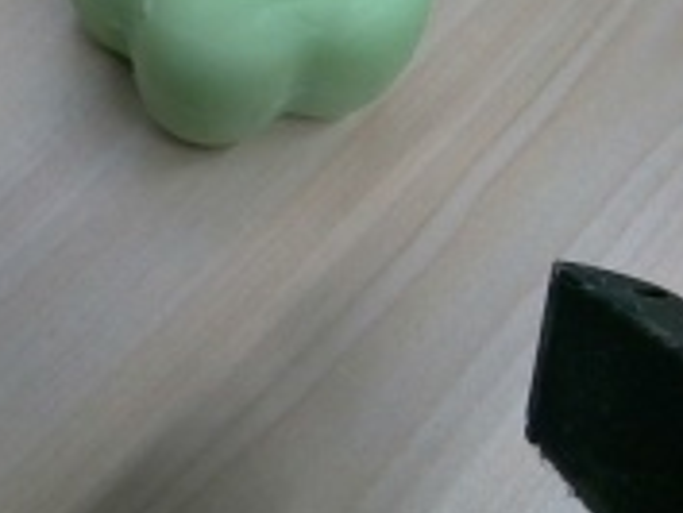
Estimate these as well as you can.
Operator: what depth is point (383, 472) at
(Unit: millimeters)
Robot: 152
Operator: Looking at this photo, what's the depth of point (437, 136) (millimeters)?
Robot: 174
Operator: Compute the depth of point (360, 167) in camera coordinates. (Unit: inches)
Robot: 6.6
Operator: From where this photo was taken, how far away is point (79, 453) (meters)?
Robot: 0.139
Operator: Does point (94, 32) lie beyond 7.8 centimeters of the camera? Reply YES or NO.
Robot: YES
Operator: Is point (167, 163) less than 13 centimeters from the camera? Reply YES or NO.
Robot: NO
